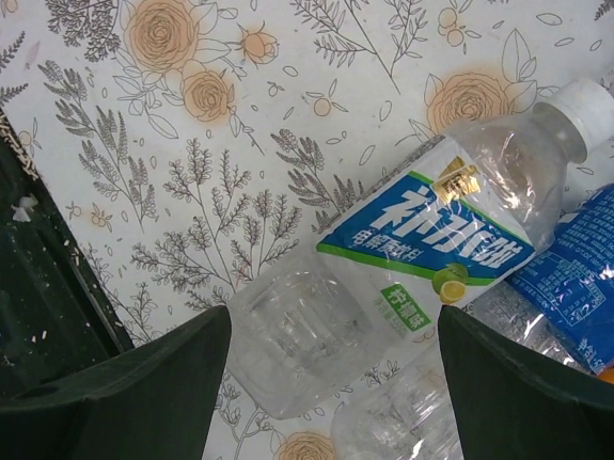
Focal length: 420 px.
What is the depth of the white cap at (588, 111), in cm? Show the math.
True size: about 2.8 cm
Opposite edges: (567, 85), (609, 137)
Apparent size = sqrt((609 - 567)^2 + (137 - 85)^2) = 67 px
Depth = focal length * true size / apparent size = 420 * 2.8 / 67 = 17.6 cm
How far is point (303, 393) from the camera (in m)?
0.188
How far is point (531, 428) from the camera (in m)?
0.078
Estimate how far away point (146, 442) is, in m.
0.085
